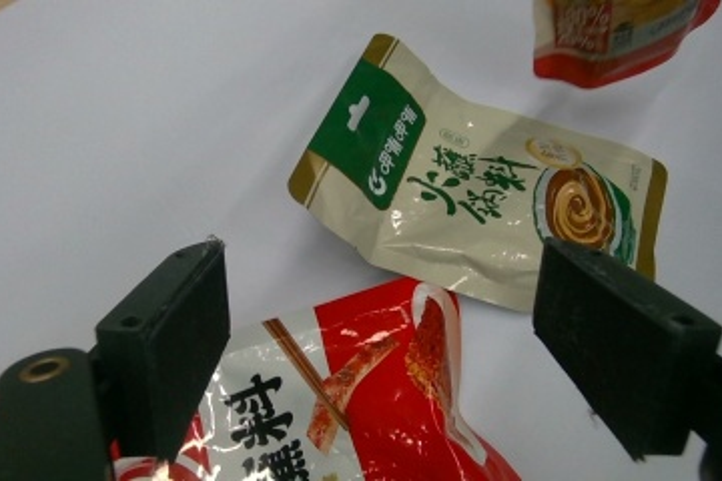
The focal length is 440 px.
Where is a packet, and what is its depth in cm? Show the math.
Pixel: (444, 181)
Opposite edges: (322, 122), (651, 276)
Size in the image = sqrt((651 - 322)^2 + (276 - 122)^2) = 363 px
Actual size ≈ 17.3 cm
Distance from the camera = focal length * actual size / size in the image = 440 * 17.3 / 363 = 21.0 cm
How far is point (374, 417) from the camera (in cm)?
16.3
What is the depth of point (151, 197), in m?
0.230
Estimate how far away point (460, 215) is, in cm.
20.9
